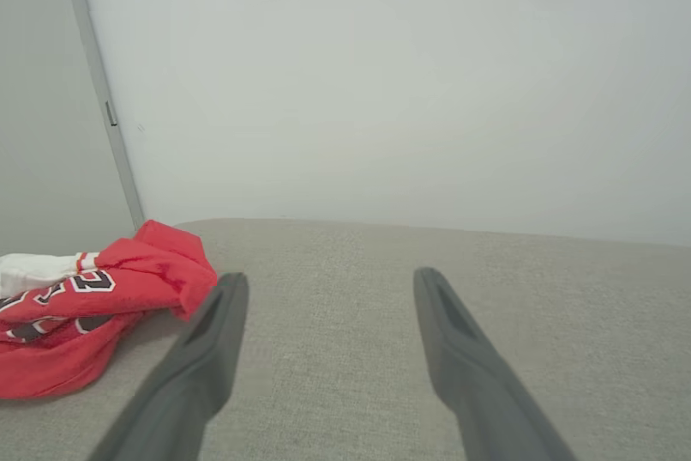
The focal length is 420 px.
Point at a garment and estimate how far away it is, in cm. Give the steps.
Location: (43, 335)
Endpoints: (61, 280), (104, 368)
Size in the image = sqrt((104 - 61)^2 + (368 - 280)^2) = 98 px
True size: about 6.5 cm
Distance from the camera = focal length * true size / size in the image = 420 * 6.5 / 98 = 27.9 cm
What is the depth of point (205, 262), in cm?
33.4
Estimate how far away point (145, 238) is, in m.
0.348
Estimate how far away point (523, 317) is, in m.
0.327
